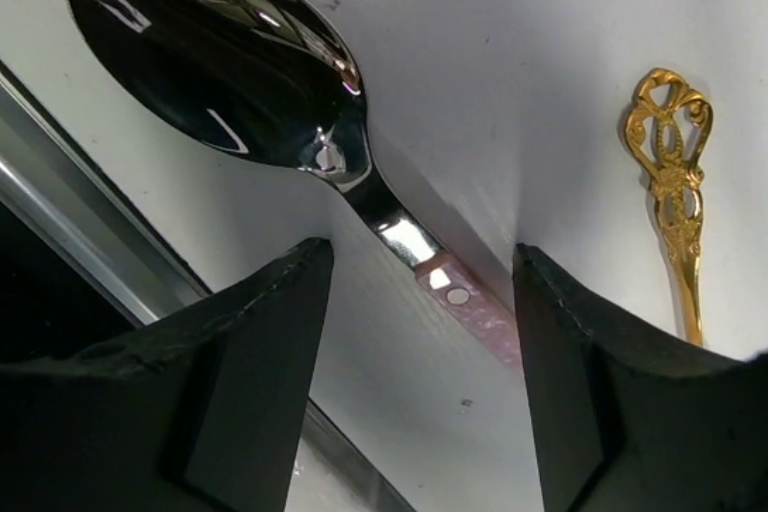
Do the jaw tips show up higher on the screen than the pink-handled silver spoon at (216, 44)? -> No.
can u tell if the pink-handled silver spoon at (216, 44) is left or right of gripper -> My answer: left.
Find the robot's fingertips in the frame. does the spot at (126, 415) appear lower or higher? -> The spot at (126, 415) is lower in the frame.
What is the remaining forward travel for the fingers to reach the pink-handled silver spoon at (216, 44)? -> It's 0.3 in.
